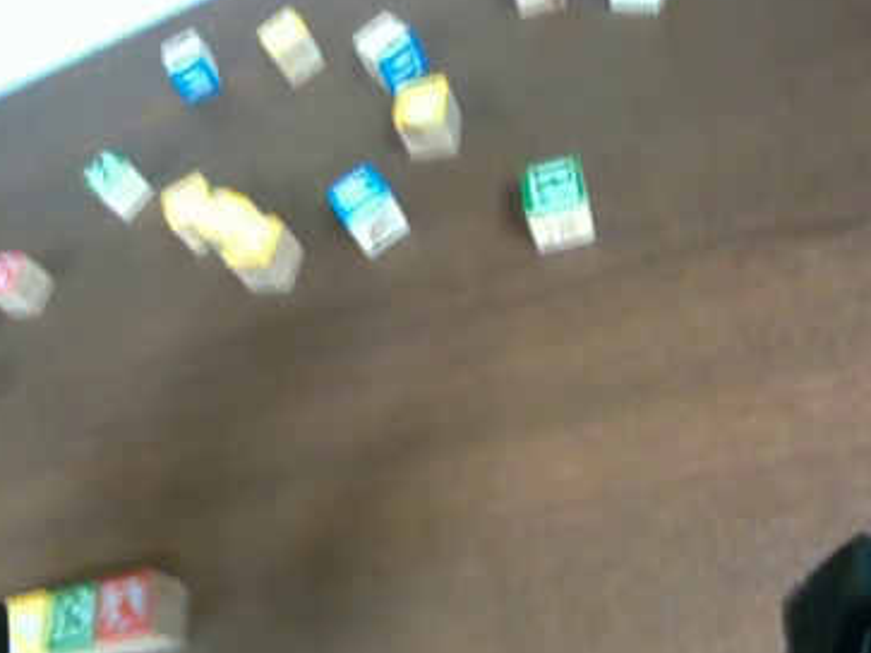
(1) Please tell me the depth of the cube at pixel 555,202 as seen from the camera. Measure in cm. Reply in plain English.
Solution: Roughly 39 cm from the viewpoint.
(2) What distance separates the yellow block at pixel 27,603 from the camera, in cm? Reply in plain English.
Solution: About 39 cm.
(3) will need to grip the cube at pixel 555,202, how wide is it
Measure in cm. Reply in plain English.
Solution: 3 cm, roughly.
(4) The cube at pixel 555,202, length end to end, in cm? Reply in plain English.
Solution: Maybe 4 cm.
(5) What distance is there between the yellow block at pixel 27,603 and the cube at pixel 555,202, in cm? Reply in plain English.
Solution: I get 33 cm.
